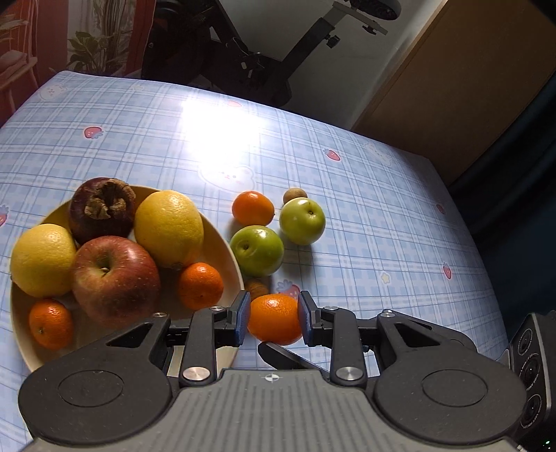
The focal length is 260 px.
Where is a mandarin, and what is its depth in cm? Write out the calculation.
Position in the image: (275, 318)
Opposite edges: (274, 293), (274, 343)
Span in pixels = 343 - 293 = 50 px
True span ≈ 3.0 cm
Depth = focal length * true span / span in pixels = 260 * 3.0 / 50 = 15.6 cm
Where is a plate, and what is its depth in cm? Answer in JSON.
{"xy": [222, 243], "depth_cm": 20.3}
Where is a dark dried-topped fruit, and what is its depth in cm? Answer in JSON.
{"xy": [103, 209], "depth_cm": 14.5}
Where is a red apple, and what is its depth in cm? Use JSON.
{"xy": [115, 278], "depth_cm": 12.5}
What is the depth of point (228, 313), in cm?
10.5
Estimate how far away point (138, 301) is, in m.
0.131
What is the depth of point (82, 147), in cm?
22.4
